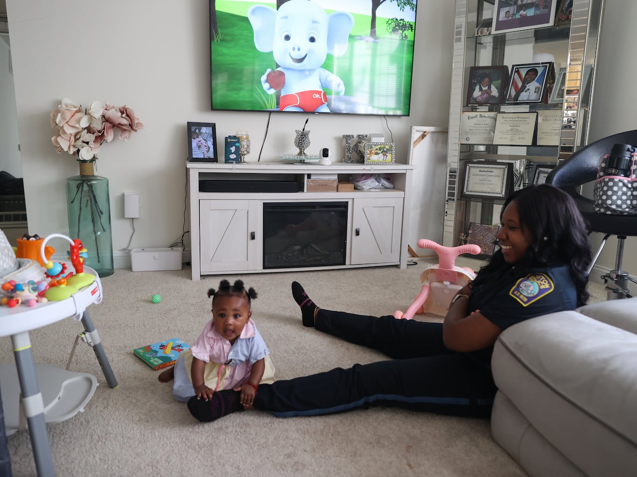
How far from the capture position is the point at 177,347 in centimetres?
212

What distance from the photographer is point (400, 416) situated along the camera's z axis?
1.68 m

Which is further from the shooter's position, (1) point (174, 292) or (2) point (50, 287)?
(1) point (174, 292)

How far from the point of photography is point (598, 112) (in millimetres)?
3265

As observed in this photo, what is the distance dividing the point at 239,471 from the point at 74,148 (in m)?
2.41

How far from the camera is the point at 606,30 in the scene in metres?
3.18

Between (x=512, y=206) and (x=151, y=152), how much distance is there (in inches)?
101

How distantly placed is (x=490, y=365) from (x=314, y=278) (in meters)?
1.79

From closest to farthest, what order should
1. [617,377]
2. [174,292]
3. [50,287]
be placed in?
[617,377] → [50,287] → [174,292]

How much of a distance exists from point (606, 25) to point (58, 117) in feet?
11.2

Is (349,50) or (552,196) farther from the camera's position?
(349,50)

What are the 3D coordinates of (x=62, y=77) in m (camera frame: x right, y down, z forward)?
(-1.60, -1.01, 3.16)

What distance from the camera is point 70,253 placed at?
4.92 ft

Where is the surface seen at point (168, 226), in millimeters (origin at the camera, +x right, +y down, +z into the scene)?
(-1032, -82, 3487)

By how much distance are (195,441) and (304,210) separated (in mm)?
1969

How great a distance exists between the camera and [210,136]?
10.9 ft

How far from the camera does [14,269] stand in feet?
4.60

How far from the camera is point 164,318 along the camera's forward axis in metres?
2.49

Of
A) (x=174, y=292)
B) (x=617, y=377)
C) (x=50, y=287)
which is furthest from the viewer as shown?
(x=174, y=292)

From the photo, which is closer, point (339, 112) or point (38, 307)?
point (38, 307)

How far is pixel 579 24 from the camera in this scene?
2.99m

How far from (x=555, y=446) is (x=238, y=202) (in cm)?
230

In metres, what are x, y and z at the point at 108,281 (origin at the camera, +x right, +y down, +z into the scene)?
(-1.28, 0.26, 3.08)
